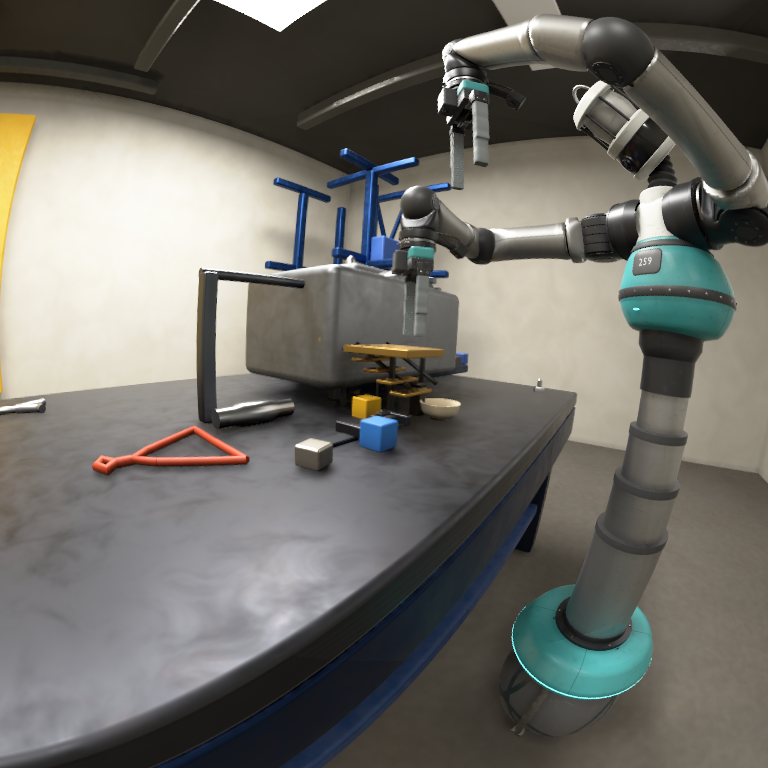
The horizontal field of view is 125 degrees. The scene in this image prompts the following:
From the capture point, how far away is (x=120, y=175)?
2.266 m

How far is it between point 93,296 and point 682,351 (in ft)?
12.240

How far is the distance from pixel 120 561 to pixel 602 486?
2.732m

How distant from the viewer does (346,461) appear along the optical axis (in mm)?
550

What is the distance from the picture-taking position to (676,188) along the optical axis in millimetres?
359

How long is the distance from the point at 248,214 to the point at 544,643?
4.333 metres

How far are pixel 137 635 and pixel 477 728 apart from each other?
0.963 meters

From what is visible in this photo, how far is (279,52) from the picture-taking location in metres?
1.906

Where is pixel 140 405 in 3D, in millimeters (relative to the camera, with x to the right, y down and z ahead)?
(-642, 57, 778)

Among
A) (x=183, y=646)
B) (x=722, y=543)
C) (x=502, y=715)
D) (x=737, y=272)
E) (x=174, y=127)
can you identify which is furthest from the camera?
(x=174, y=127)

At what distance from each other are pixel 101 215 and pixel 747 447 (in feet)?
21.358

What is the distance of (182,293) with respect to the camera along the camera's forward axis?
3.110 meters

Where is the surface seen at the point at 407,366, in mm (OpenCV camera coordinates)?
(75, -56, 1120)

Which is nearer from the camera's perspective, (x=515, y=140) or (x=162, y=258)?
(x=162, y=258)

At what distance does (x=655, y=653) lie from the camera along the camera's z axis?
709mm

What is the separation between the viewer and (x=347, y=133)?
341.8 cm

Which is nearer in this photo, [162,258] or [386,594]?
[386,594]

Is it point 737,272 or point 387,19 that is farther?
point 737,272

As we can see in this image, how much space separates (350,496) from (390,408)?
428mm

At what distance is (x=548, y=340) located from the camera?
11.045ft

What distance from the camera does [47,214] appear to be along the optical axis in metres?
1.802

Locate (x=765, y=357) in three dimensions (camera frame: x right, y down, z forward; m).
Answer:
(3.631, -0.252, 1.931)

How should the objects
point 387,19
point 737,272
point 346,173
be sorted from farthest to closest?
point 346,173, point 737,272, point 387,19
